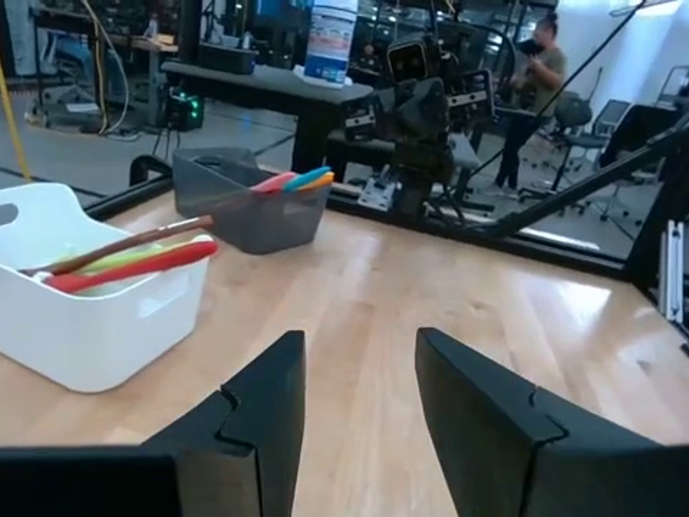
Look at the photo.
### Judging from the image, how far is the surface at (451, 332) from the surface at (537, 173)?
~5.14 m

### the surface at (108, 190) vs the wooden spoon at (155, 234), which is further away
the surface at (108, 190)

### the depth at the surface at (13, 49)?
~3.86 m

### Check: the surface at (682, 26) nearer than 2 m to camera? (yes/no)
no

### Which has the lower depth value, the surface at (537, 173) or the surface at (427, 49)?
the surface at (427, 49)

### in the picture how much farther away the surface at (53, 95) is than the surface at (451, 332)
~3.67 m

### Please determine how far apart the surface at (682, 26) and the wooden spoon at (155, 234) are.
~5.54 m

